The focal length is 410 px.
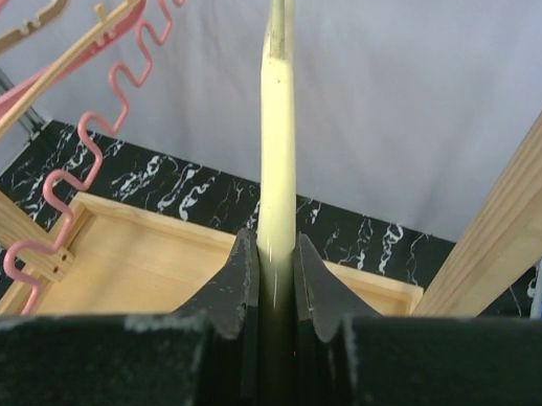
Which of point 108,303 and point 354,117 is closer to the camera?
point 354,117

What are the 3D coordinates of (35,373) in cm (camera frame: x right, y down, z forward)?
(-1.8, 1.3, 3.3)

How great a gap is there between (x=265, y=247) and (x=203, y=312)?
4.6cm

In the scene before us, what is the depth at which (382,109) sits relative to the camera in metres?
0.476

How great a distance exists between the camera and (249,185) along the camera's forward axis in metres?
0.733

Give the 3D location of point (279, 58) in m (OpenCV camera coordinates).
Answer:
(0.003, -0.056, 0.155)

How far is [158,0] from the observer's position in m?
0.464

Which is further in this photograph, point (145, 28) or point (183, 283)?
point (183, 283)

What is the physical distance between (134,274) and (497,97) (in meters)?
0.555

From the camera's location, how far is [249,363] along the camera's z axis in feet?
0.238

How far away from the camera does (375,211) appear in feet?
2.185

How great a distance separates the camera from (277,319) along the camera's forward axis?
0.349ft

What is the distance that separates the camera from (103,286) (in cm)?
64.7

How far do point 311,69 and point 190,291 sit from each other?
37.1 cm

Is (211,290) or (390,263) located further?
(390,263)

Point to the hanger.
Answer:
(278, 121)

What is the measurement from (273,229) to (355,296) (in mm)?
42

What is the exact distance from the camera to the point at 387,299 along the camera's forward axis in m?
0.580
